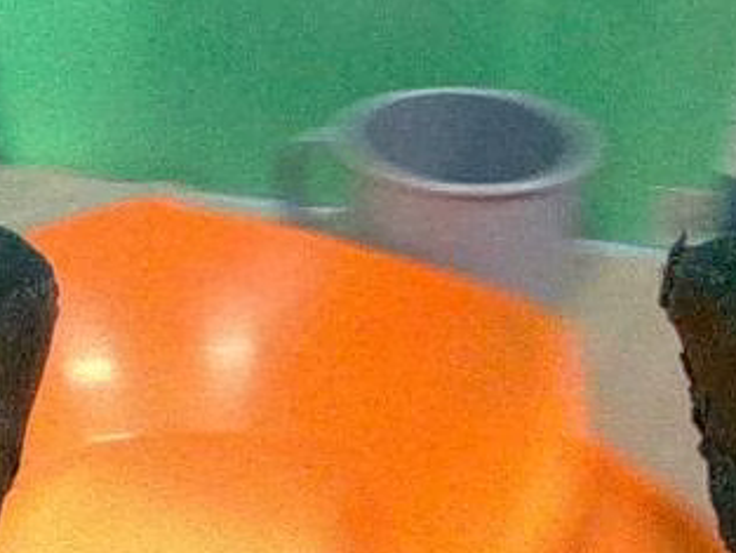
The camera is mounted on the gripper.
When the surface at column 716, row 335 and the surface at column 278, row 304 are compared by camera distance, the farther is the surface at column 278, row 304.
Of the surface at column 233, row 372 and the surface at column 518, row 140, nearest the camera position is the surface at column 233, row 372.
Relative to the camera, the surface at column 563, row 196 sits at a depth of 29.2cm.
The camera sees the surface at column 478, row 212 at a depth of 28.3cm.
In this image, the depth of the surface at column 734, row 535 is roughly 9.3cm.
